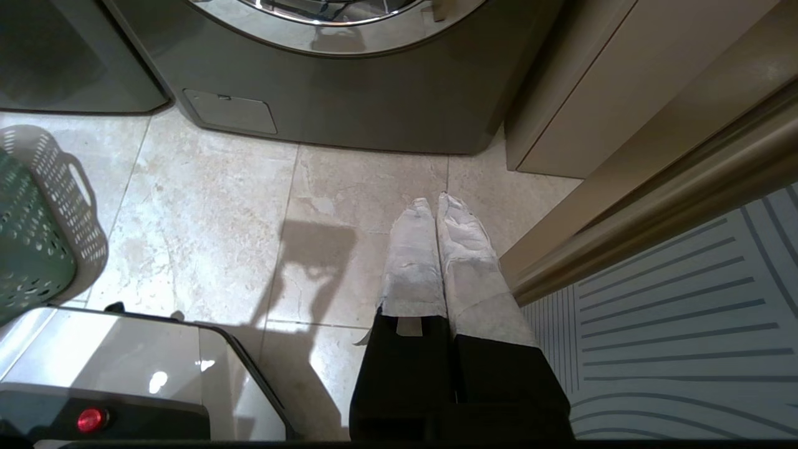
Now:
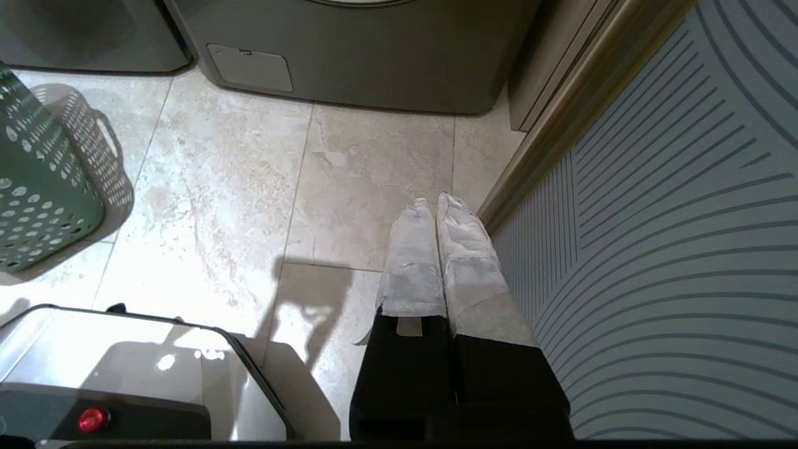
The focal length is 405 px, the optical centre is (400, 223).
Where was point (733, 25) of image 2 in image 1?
[777, 206]
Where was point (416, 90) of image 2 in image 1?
[407, 133]
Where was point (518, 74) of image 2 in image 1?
[514, 113]
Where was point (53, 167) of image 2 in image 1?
[13, 234]
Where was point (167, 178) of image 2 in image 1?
[144, 228]
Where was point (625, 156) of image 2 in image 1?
[637, 296]
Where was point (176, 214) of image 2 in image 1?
[153, 269]
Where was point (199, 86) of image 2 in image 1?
[178, 127]
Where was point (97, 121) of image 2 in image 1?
[69, 166]
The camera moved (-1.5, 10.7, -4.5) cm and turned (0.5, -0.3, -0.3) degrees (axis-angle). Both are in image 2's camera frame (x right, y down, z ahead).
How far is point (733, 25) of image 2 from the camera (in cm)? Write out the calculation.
Match in image 1: (777, 206)
Lens distortion: small
Corrected for the turn = (777, 206) rotated by (-0.5, 0.3, 0.3) degrees = (781, 211)
Parallax in y = 211 - 25 = 186 px
Pixels from centre = 211 - 223 = -12 px
Depth = (focal length · move down - pixels from centre · move ahead) / parallax = (405 · 10.7 - (-12) · (-4.5)) / 186 = (4333.5 - 54) / 186 = 4279.5 / 186 = 23.0 cm
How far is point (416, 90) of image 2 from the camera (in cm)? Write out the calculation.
Match in image 1: (407, 133)
Lens distortion: small
Corrected for the turn = (407, 133) rotated by (-0.5, 0.3, 0.3) degrees = (410, 137)
Parallax in y = 137 - 90 = 47 px
Pixels from centre = 137 - 223 = -86 px
Depth = (focal length · move down - pixels from centre · move ahead) / parallax = (405 · 10.7 - (-86) · (-4.5)) / 47 = (4333.5 - 387) / 47 = 3946.5 / 47 = 84.0 cm
